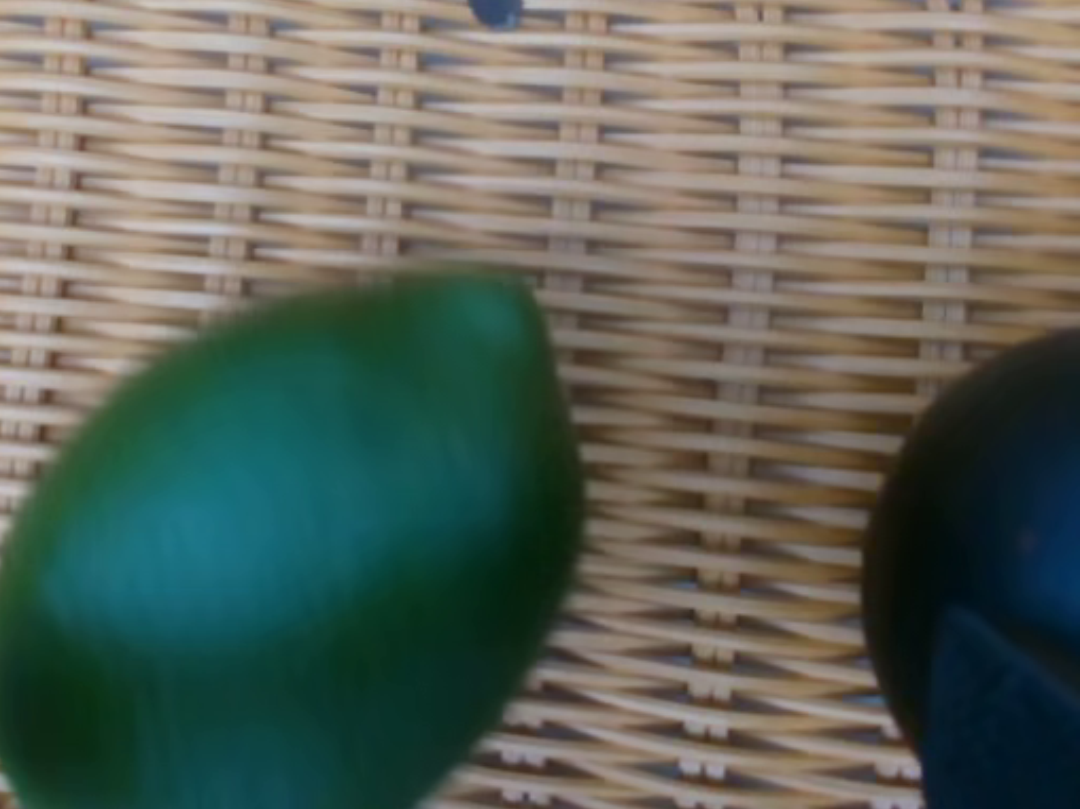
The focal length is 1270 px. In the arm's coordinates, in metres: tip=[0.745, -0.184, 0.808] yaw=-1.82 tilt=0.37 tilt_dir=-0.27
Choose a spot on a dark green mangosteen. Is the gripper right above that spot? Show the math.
Dark green mangosteen: at (979, 542)
Going straight down, the gripper lands at: (443, 659)
Error right in the picture ≈ 0.055 m
Error up in the picture ≈ 0.011 m
Picture right, in the arm's axes = (cos(yaw), sin(yaw)) = (cos(-1.82), sin(-1.82)) = (-0.247, -0.969)
Picture up, in the arm's axes = (-sin(yaw), cos(yaw)) = (0.969, -0.247)
Move = error right · picture right + error up · picture up = 0.055 · (-0.247, -0.969) + 0.011 · (0.969, -0.247) = (-0.003, -0.056) m
Goal = tip + move = (0.745, -0.184) + (-0.003, -0.056) = (0.742, -0.240) m
Length of the move = √((-0.003)² + (-0.056)²) = 0.056 m
Lined up (within 0.02 m)? 0.056 ≥ 0.02, so no
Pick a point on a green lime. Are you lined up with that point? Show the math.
Green lime: at (285, 563)
Going straight down, the gripper lands at: (443, 659)
Error right in the picture ≈ -0.015 m
Error up in the picture ≈ 0.011 m
Picture right, in the arm's axes = (cos(yaw), sin(yaw)) = (cos(-1.82), sin(-1.82)) = (-0.247, -0.969)
Picture up, in the arm's axes = (-sin(yaw), cos(yaw)) = (0.969, -0.247)
Move = error right · picture right + error up · picture up = -0.015 · (-0.247, -0.969) + 0.011 · (0.969, -0.247) = (0.014, 0.012) m
Goal = tip + move = (0.745, -0.184) + (0.014, 0.012) = (0.759, -0.172) m
Length of the move = √(0.014² + 0.012²) = 0.018 m
Lined up (within 0.02 m)? 0.018 < 0.02, so yes
